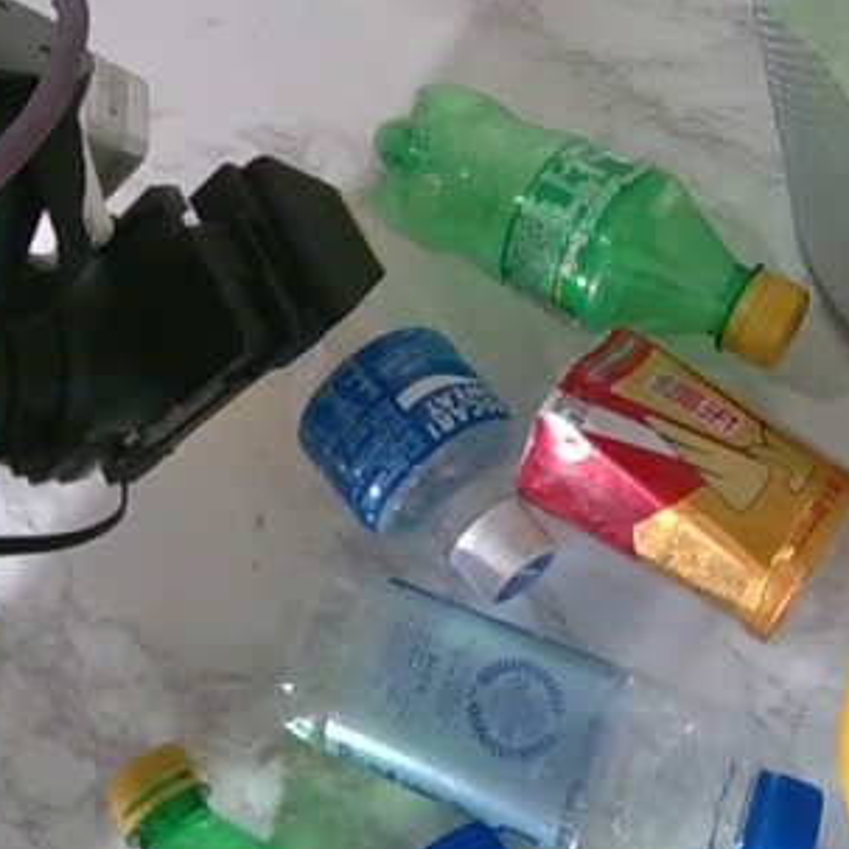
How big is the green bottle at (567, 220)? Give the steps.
True span ≈ 16.4 cm
Edge pixels: (382, 128), (793, 333)
Span in the image = √((793 - 382)² + (333 - 128)²) = 459 px
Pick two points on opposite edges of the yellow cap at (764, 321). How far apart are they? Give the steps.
True span ≈ 2.8 cm
Edge pixels: (746, 359), (786, 279)
Span in the image = √((786 - 746)² + (359 - 279)²) = 89 px
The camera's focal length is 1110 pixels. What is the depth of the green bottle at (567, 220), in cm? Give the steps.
Distance from the camera = focal length × true span / span in the image = 1110 × 16.4 / 459 = 39.7 cm
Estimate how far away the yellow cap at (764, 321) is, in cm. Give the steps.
Distance from the camera = focal length × true span / span in the image = 1110 × 2.8 / 89 = 34.9 cm
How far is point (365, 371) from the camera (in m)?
0.371
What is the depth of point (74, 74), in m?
0.234
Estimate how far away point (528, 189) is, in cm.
37.6
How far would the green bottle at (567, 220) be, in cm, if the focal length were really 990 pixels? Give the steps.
Distance from the camera = focal length × true span / span in the image = 990 × 16.4 / 459 = 35.4 cm
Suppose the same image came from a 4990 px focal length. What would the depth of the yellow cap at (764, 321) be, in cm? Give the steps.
Distance from the camera = focal length × true span / span in the image = 4990 × 2.8 / 89 = 157.0 cm
